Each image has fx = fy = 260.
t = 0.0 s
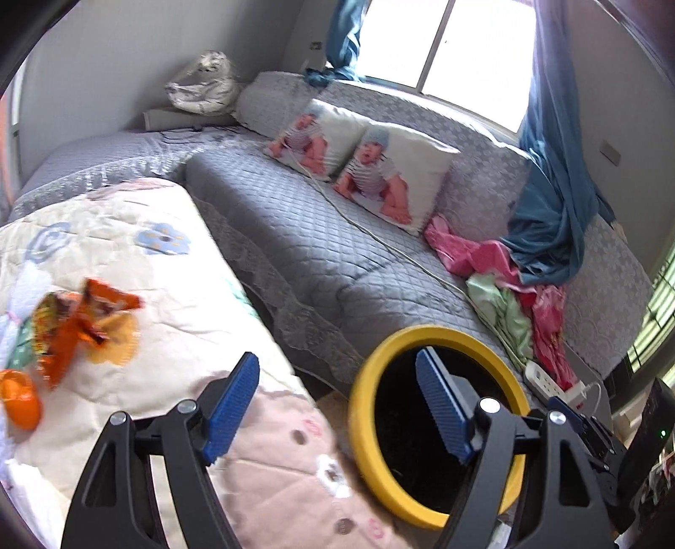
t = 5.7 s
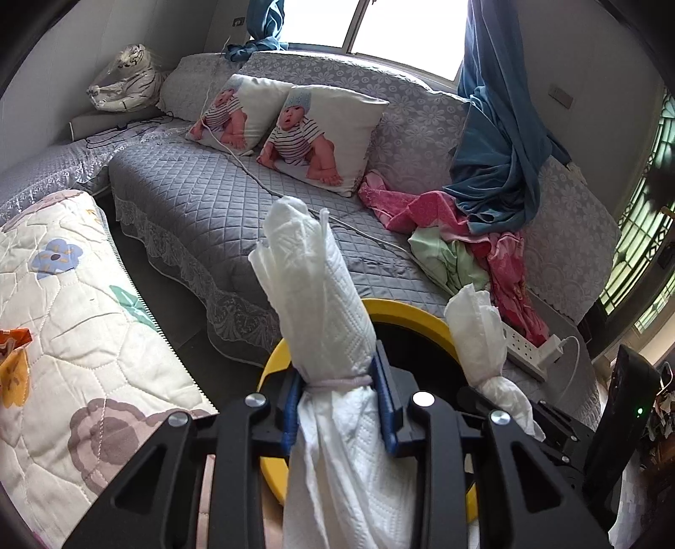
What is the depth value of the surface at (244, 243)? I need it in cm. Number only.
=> 48
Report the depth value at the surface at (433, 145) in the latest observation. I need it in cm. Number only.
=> 75
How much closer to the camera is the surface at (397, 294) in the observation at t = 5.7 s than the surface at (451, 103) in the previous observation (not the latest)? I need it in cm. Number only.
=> 68
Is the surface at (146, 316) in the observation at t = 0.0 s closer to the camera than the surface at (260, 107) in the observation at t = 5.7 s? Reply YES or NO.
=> YES.
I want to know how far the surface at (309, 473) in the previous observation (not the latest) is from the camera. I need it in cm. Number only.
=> 16
